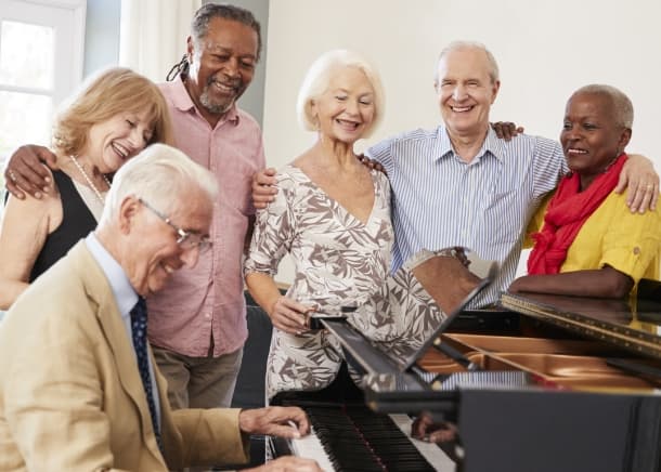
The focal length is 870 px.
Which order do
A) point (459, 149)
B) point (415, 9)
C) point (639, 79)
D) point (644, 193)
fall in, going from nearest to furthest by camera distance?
point (644, 193), point (459, 149), point (639, 79), point (415, 9)

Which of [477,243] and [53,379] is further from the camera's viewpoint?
[477,243]

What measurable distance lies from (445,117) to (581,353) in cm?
89

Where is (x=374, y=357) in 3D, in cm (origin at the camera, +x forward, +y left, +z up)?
(159, -8, -22)

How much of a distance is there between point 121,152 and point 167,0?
2.97 m

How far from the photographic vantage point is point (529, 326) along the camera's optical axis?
7.61 feet

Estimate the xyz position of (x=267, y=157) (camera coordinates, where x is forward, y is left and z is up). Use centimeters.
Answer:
(568, 42, 52)

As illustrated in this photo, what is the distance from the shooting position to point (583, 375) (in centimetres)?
187

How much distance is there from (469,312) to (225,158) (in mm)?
946

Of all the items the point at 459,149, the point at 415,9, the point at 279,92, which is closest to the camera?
the point at 459,149

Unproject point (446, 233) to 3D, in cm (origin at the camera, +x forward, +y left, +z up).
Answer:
(262, -35, 1)

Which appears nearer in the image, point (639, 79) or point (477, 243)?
point (477, 243)

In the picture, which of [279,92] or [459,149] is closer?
[459,149]

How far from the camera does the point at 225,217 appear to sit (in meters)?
2.70

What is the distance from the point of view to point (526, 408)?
4.05 feet

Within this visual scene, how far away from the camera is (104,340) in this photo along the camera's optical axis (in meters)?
1.61

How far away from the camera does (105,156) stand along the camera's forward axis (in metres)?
2.26

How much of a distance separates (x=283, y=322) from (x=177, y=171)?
71 centimetres

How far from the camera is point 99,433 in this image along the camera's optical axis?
5.00 feet

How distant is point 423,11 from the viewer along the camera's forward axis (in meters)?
4.61

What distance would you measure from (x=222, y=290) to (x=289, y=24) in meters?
3.22

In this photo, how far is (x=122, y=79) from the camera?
228cm

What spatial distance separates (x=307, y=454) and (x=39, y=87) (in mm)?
3959
